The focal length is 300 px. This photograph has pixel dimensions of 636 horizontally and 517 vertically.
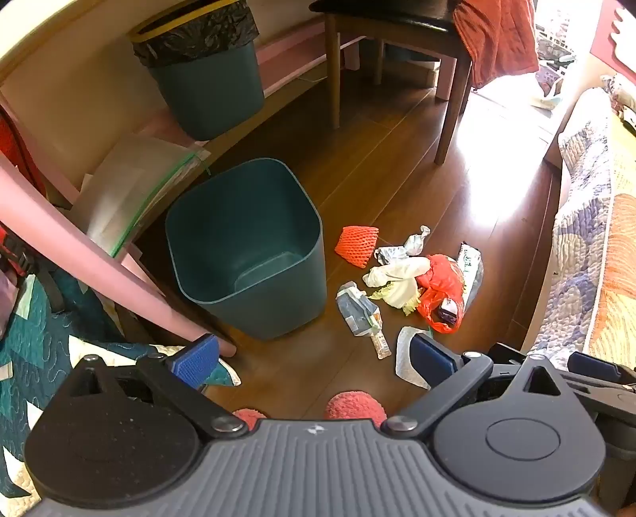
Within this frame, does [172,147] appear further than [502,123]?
No

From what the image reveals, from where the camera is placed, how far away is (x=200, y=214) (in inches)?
19.43

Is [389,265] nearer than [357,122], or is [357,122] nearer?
[389,265]

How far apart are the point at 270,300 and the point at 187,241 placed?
0.616 feet

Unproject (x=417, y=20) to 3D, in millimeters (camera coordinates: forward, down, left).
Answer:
(449, -533, -216)

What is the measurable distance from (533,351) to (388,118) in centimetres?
83.5

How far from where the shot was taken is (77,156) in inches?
19.29

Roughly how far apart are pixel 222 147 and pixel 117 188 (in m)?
0.459

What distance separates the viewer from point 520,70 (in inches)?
17.18

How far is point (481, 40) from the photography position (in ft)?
1.281

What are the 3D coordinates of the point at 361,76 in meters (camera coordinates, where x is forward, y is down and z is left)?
(1.021, -0.771, -0.178)

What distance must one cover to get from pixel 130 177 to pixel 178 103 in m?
0.181

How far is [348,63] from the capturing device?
1.041 m

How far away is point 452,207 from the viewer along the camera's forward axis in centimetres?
70.5

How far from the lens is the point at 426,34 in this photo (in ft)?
1.540

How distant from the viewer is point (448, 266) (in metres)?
0.568

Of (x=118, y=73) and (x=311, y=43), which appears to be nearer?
(x=118, y=73)

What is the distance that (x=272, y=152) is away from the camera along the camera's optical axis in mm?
859

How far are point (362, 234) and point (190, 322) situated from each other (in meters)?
0.415

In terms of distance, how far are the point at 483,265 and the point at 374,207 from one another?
30.9 cm

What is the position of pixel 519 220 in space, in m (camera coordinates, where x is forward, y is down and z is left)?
(0.669, -0.123, -0.553)
